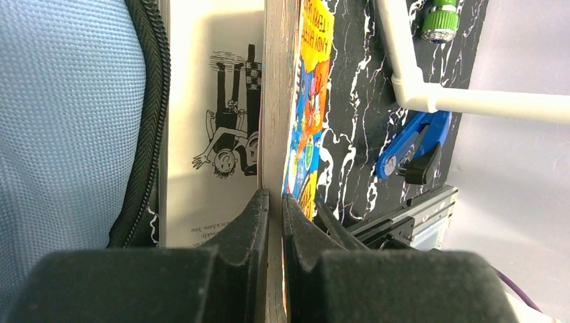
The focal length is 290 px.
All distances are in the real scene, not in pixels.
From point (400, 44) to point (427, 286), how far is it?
12.90 inches

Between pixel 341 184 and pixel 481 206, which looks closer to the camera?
pixel 341 184

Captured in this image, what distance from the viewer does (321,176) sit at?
0.31m

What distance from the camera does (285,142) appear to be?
0.13m

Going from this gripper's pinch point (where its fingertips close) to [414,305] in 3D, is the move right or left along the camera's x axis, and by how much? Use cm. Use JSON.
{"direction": "right", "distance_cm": 1.6}

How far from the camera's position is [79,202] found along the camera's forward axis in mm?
90

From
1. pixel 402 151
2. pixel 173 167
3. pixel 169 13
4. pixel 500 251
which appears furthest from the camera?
pixel 500 251

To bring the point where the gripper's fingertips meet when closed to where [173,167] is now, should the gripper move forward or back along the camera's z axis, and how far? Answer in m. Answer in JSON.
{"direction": "forward", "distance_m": 0.052}

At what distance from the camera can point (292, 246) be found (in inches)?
3.18

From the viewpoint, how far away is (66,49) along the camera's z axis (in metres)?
0.07

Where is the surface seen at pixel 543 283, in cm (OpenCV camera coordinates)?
(48.2, 21.8, 52.4)

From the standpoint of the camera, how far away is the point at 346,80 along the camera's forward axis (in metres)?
0.30

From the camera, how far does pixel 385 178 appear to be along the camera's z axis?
0.41 meters

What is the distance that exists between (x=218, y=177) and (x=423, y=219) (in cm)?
45.2

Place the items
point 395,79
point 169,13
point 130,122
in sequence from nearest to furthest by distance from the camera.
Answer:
point 130,122, point 169,13, point 395,79

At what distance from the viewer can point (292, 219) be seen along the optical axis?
0.341 ft

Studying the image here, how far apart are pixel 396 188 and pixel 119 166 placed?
41.5 centimetres

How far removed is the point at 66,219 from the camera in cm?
8.9

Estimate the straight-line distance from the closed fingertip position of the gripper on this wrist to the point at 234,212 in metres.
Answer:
0.11

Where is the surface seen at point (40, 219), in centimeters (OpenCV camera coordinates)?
(-7.0, 1.6, 8.4)

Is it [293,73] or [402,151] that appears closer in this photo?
[293,73]

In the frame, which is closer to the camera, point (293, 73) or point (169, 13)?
point (293, 73)

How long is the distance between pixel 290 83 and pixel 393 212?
0.39 m

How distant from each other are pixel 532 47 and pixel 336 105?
1.398 feet

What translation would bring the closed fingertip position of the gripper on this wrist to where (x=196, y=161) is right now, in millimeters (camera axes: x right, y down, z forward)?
(-58, -20, 62)

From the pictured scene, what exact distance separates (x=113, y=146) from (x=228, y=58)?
0.14m

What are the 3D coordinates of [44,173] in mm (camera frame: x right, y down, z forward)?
(-67, 3, 82)
